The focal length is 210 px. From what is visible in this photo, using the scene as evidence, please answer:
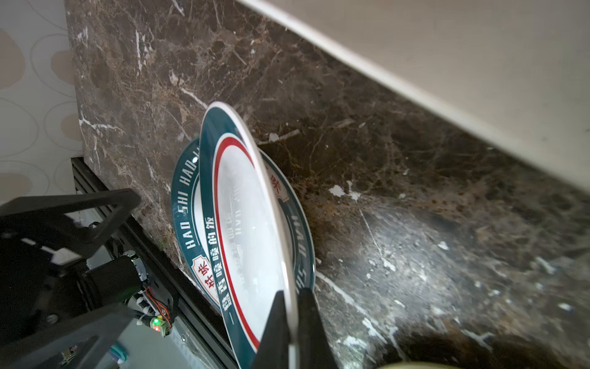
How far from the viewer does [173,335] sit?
34.5cm

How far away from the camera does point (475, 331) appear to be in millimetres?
118

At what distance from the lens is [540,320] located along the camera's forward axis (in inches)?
4.05

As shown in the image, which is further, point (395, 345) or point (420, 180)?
point (395, 345)

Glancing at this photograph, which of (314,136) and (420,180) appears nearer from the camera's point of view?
(420,180)

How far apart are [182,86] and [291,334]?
0.23m

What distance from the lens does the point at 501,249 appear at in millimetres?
105

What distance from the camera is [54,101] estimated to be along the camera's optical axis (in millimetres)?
403

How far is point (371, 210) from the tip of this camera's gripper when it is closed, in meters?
0.07

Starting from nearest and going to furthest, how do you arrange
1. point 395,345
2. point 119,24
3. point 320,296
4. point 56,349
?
point 56,349 < point 395,345 < point 320,296 < point 119,24

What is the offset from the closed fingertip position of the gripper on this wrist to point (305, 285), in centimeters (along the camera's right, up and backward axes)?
(0.8, -1.6, -4.8)

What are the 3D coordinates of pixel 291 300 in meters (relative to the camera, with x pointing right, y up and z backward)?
(-0.001, -0.040, -0.075)

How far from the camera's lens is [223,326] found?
0.884ft

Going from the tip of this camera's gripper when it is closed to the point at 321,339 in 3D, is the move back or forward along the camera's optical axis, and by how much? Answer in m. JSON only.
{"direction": "back", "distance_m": 0.029}

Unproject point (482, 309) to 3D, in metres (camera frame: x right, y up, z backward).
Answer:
(0.104, -0.066, -0.115)

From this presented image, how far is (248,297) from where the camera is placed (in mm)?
160

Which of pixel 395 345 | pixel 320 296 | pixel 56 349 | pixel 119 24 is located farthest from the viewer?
pixel 119 24

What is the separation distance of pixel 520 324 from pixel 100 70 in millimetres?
500

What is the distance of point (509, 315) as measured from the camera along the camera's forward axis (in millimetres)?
109

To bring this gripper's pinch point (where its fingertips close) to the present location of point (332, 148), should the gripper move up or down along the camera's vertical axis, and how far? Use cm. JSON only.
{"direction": "up", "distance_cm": 7.2}

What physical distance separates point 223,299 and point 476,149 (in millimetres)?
213

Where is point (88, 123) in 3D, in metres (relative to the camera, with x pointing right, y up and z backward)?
(-0.370, 0.100, -0.369)

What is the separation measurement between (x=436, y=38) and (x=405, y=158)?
56 mm

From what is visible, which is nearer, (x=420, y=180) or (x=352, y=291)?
(x=420, y=180)

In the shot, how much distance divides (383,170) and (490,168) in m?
0.05

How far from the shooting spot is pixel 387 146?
0.12 meters

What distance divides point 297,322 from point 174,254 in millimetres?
288
